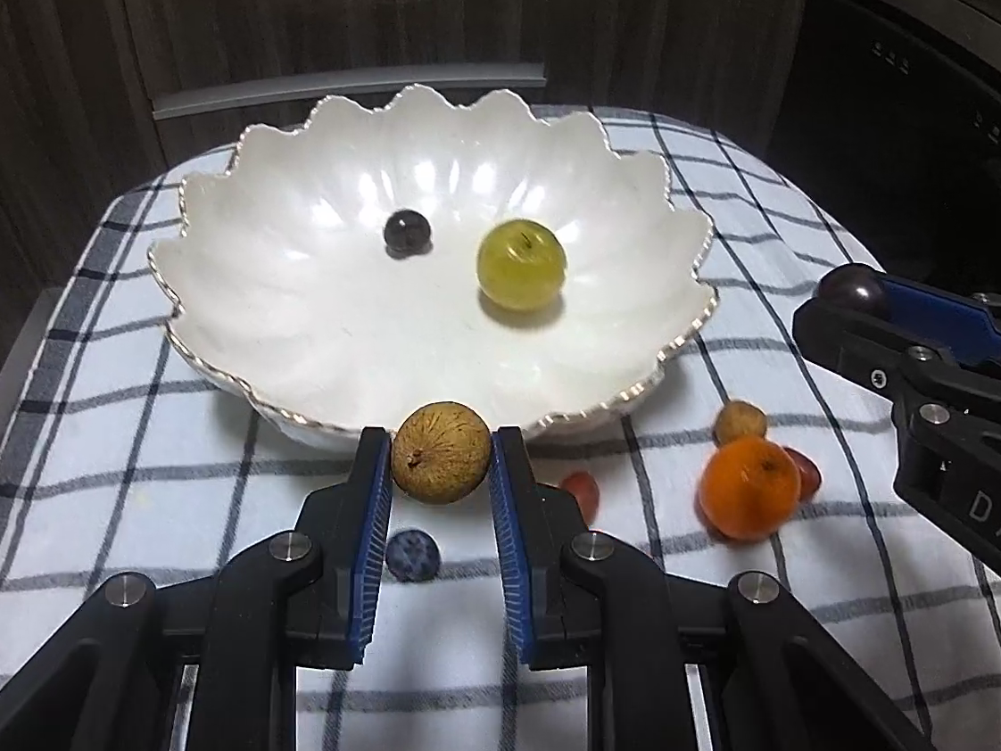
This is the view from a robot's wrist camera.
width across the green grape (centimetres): 4.6
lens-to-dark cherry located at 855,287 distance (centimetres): 12.7
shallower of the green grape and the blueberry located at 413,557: blueberry
